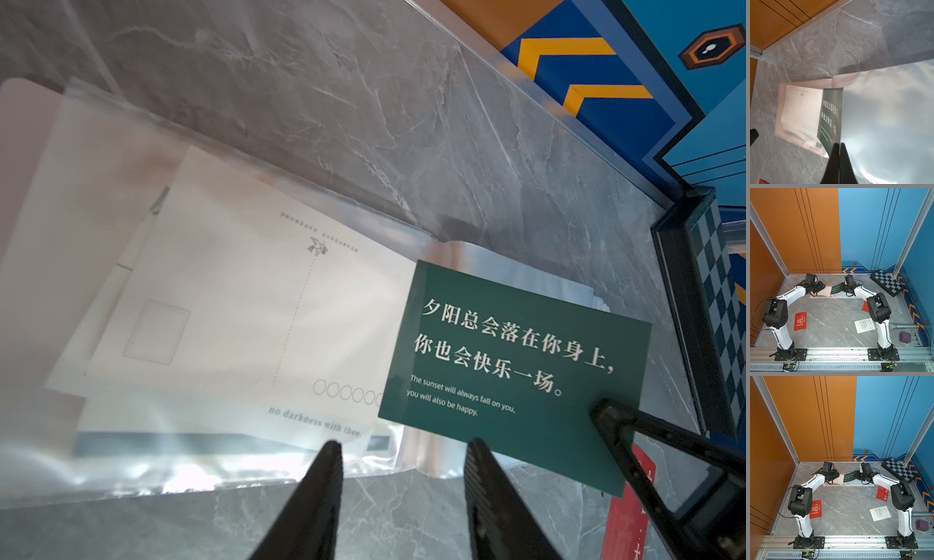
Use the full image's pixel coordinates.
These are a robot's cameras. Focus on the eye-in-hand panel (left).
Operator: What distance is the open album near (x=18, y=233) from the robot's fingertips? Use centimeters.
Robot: Approximately 16.6 centimeters.
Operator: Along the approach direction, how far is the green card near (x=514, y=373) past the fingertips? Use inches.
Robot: Approximately 3.5 inches.
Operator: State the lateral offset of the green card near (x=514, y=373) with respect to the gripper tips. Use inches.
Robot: Right: 2.5 inches.
